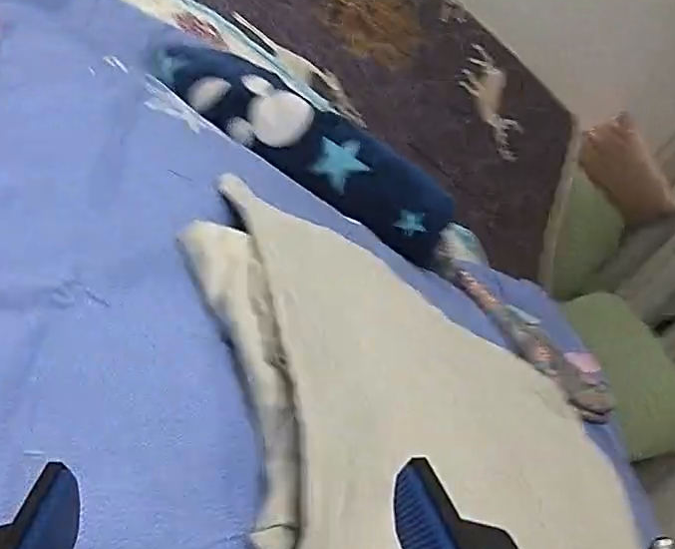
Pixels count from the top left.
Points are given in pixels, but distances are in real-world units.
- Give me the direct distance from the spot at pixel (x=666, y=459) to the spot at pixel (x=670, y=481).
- 6.4cm.
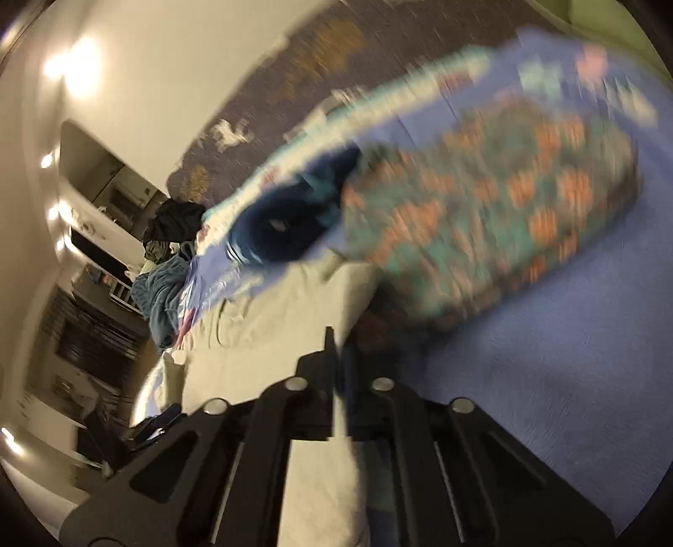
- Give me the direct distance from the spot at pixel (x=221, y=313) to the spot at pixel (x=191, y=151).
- 123.7cm.
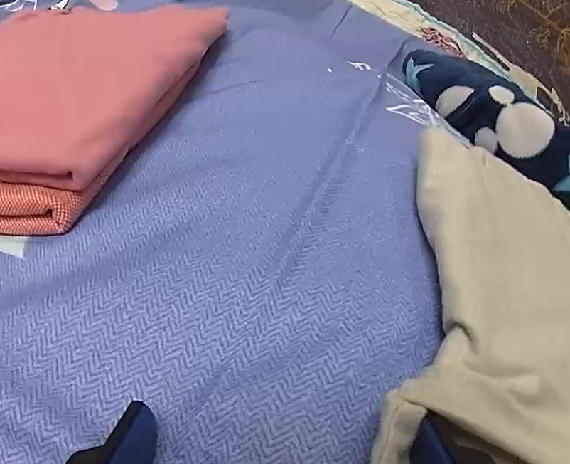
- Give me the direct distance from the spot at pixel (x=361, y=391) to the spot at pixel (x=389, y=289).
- 4.7cm.
